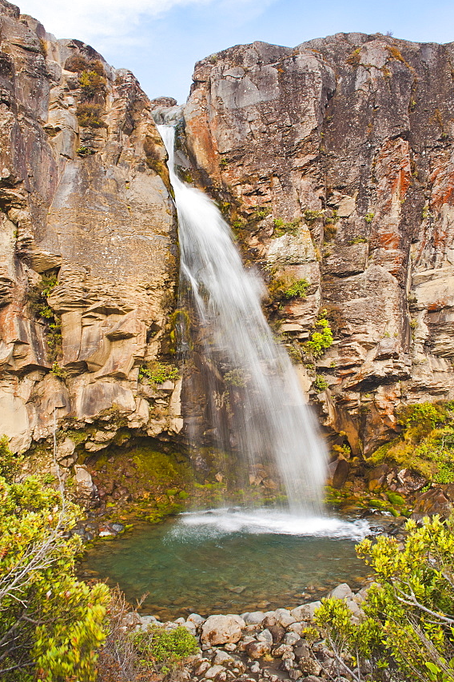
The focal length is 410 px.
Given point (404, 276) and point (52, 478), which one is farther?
point (404, 276)

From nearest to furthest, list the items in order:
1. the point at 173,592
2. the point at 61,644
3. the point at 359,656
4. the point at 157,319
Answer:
1. the point at 61,644
2. the point at 359,656
3. the point at 173,592
4. the point at 157,319

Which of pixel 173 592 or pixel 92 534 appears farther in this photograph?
pixel 92 534

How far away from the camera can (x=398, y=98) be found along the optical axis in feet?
61.5

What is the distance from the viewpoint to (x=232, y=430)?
15578 millimetres

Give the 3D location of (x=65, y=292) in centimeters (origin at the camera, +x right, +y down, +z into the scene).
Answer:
(-539, -165, 1387)

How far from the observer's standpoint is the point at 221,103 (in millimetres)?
20437

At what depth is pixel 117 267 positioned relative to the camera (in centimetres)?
1459

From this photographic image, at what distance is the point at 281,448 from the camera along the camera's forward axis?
1562 centimetres

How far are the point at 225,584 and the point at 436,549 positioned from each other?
6787 mm

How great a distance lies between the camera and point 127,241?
49.2ft

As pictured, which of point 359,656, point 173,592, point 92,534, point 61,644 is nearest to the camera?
point 61,644

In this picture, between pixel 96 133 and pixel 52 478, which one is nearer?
pixel 52 478

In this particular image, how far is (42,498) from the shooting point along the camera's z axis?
5268 millimetres

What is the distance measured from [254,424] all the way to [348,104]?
15.9m

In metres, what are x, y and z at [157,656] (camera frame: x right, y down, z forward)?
(-0.99, 4.49, 5.93)

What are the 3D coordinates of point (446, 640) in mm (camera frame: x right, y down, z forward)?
(1793, 2443, 3306)

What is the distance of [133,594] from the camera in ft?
28.2

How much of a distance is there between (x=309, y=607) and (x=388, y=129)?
19.2m

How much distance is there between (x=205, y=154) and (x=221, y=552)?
17792 mm

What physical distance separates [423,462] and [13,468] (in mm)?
13066

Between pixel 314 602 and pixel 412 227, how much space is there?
16.2 metres

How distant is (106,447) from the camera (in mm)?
14320
